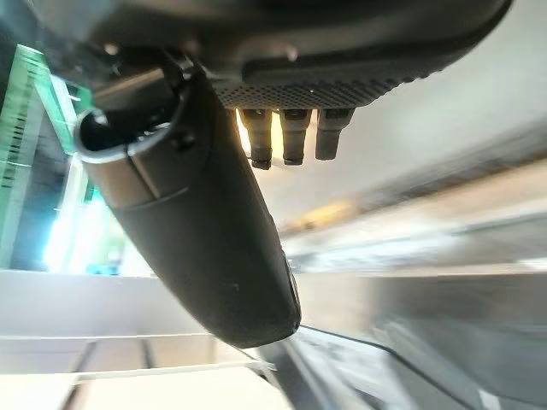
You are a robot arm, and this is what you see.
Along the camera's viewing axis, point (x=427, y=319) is twenty centimetres out.
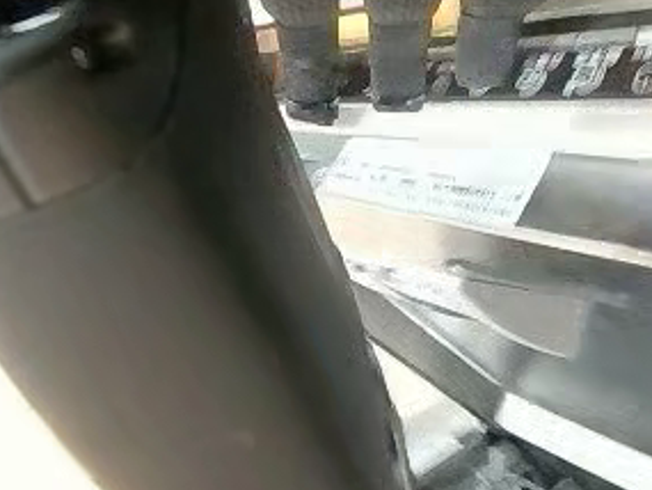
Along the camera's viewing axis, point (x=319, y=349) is seven centimetres out.
